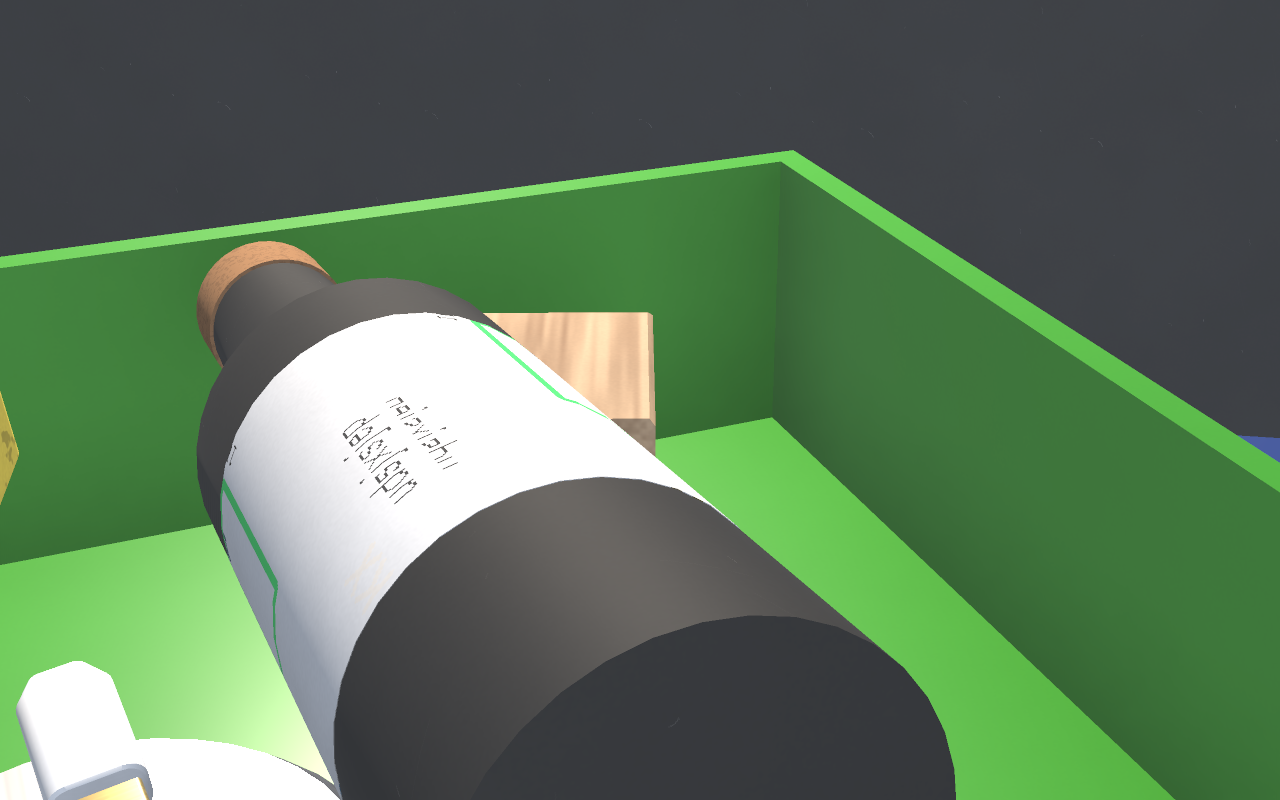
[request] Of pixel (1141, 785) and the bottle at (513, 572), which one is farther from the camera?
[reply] Pixel (1141, 785).
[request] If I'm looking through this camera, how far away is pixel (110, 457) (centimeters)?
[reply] 40.1 cm.
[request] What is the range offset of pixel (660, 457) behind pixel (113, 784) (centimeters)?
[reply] 18.5 cm.
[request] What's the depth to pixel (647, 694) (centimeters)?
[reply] 17.0 cm.
